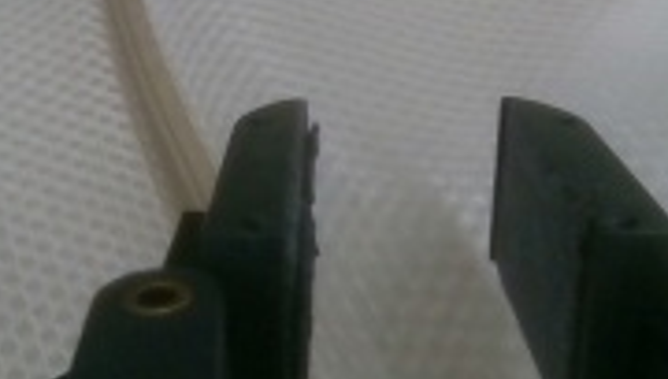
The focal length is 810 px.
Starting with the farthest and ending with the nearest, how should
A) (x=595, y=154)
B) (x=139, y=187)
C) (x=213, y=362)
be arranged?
(x=139, y=187), (x=595, y=154), (x=213, y=362)

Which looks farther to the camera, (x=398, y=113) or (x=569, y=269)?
(x=398, y=113)

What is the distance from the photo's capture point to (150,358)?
0.063m

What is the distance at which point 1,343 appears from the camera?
15.9 centimetres

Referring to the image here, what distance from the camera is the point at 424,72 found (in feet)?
0.588

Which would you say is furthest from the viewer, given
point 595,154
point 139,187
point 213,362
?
point 139,187

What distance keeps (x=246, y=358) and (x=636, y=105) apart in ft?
0.383

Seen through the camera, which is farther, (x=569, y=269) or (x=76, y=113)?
(x=76, y=113)

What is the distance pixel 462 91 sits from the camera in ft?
0.579

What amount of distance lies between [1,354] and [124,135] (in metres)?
0.050

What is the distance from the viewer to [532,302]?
92 millimetres

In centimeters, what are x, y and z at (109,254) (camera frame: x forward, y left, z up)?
(16.5, 4.5, -1.3)

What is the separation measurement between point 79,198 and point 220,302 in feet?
0.361

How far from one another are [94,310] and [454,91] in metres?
0.121

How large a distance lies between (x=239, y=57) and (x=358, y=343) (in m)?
0.070

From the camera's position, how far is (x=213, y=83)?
6.99 inches

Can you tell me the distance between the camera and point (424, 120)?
173 millimetres

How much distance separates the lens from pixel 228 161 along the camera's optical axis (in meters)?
0.090

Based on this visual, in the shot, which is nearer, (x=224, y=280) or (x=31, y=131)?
(x=224, y=280)

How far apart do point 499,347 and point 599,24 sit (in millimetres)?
82

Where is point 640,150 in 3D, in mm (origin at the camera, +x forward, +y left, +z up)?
(156, -59, 8)

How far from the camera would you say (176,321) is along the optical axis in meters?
0.067

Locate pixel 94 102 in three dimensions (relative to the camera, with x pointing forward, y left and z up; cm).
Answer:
(18.0, 5.4, 2.0)
